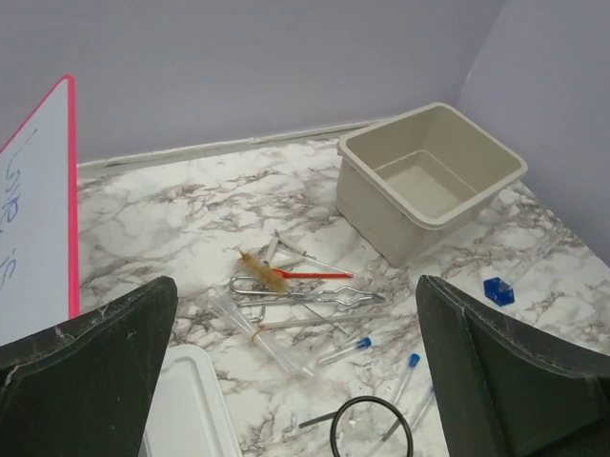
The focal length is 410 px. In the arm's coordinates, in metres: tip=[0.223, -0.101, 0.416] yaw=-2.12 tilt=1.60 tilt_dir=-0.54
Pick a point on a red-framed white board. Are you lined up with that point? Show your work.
Red-framed white board: pixel (7, 239)
Spot straight below the gripper: below the image
Error right in the image ≈ -0.265 m
Error up in the image ≈ 0.185 m
Image right, in the arm's axes = (cos(yaw), sin(yaw)) = (cos(-2.12), sin(-2.12)) = (-0.522, -0.853)
Image up, in the arm's axes = (-sin(yaw), cos(yaw)) = (0.853, -0.522)
Move = error right * image right + error up * image up = -0.265 * (-0.522, -0.853) + 0.185 * (0.853, -0.522) = (0.296, 0.129) m
Target = tip + move = (0.223, -0.101) + (0.296, 0.129) = (0.519, 0.028) m
Length of the move = sqrt(0.296^2 + 0.129^2) = 0.323 m
Lined up (within 0.02 m)? 0.323 >= 0.02, so no
